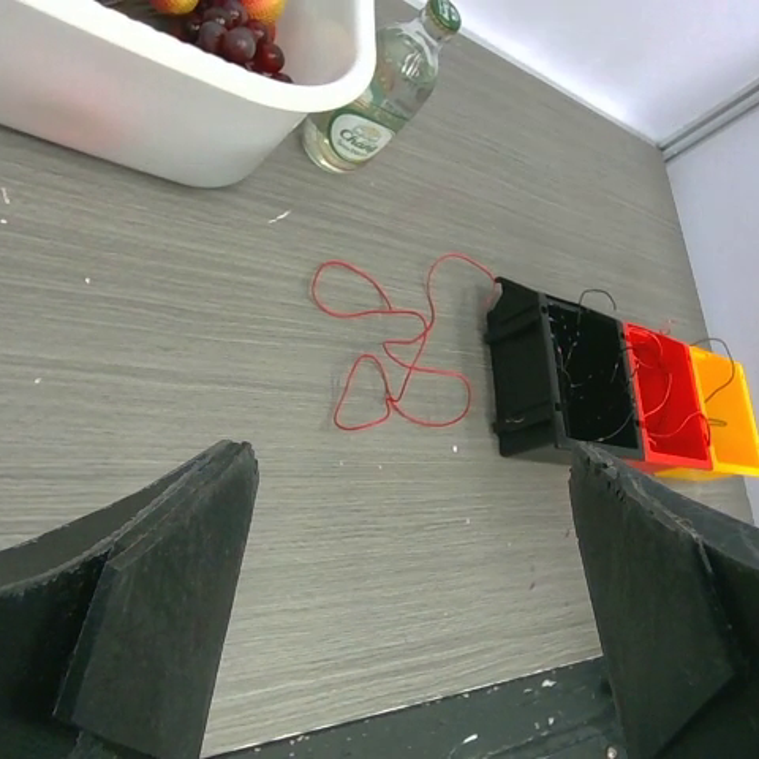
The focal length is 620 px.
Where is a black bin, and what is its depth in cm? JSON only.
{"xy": [541, 347], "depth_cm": 53.4}
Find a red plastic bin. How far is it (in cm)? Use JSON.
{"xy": [668, 402], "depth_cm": 67.9}
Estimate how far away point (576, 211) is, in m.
0.773
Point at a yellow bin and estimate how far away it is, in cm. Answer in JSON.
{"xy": [737, 454], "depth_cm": 72.3}
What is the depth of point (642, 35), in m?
0.808
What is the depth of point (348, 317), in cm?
50.7
